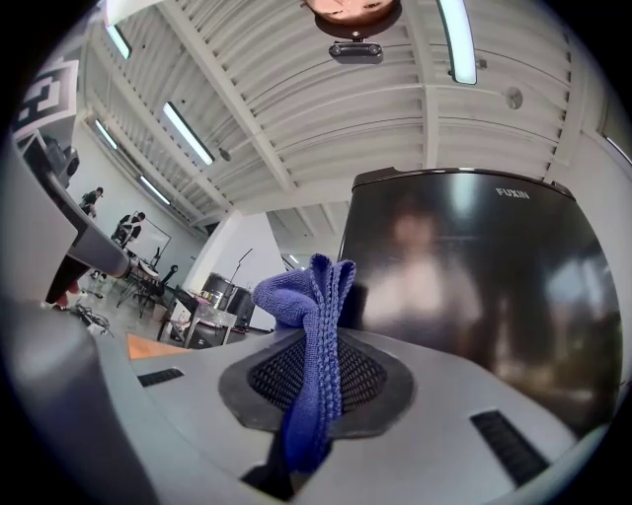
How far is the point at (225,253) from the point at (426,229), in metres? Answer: 3.342 m
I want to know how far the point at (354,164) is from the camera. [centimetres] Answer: 172.5 cm
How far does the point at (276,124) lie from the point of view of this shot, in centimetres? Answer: 149.4 cm
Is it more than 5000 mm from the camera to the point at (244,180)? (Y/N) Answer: N
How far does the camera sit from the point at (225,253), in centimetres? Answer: 275.5 cm
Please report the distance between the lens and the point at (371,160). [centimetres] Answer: 160.0 cm
